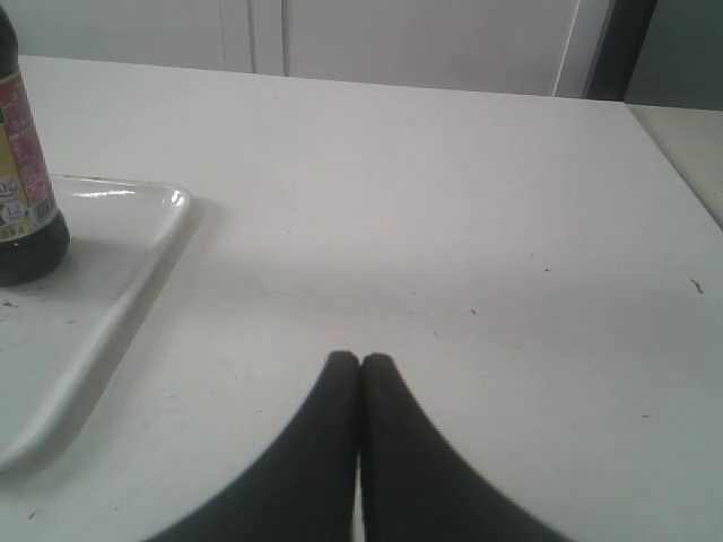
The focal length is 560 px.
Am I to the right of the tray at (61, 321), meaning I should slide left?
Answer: Yes.
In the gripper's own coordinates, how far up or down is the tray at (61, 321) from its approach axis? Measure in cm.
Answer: Down by 8.7 cm.
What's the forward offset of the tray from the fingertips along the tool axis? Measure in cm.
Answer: 20.1 cm.
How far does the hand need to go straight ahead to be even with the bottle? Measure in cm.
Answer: 22.6 cm.
